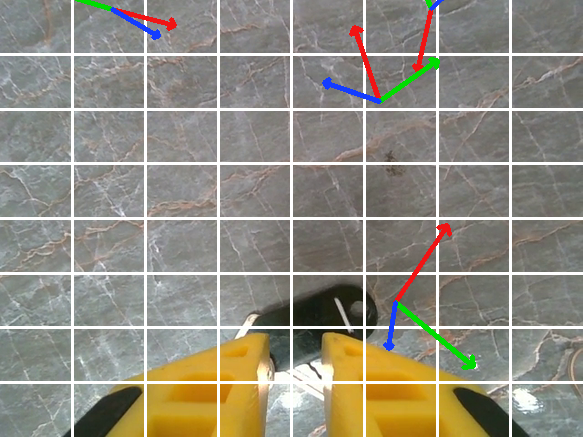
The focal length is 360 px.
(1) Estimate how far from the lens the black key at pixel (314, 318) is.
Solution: Roughly 13 cm
